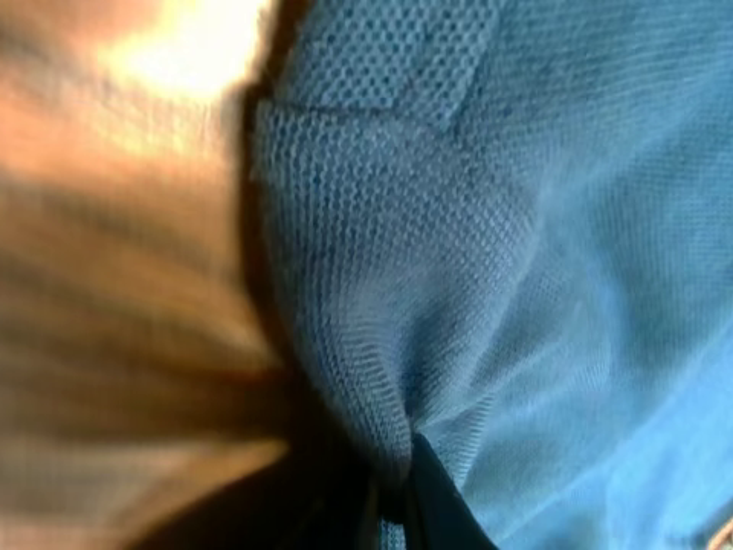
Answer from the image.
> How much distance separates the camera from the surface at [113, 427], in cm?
6.9 cm
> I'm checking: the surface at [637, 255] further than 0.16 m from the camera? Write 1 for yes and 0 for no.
0
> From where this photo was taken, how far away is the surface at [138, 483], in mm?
77 mm
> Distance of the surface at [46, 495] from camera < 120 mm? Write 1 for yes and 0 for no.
1
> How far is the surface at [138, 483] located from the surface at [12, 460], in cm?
1.8 cm
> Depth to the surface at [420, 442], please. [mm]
84 mm
